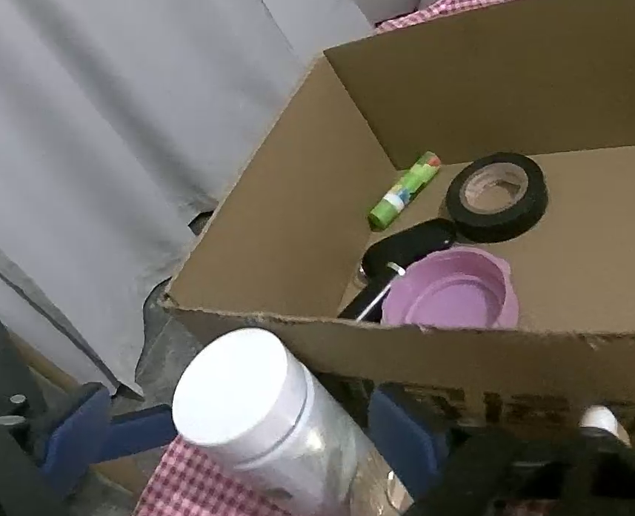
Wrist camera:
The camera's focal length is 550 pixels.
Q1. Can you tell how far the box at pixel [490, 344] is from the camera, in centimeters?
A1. 17.7

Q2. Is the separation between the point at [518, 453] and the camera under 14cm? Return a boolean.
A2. True

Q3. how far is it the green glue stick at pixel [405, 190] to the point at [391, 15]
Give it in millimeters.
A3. 1437

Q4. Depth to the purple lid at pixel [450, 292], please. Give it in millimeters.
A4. 307

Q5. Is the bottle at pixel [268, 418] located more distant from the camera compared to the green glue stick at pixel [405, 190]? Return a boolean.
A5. False

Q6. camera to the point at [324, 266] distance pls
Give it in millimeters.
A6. 358

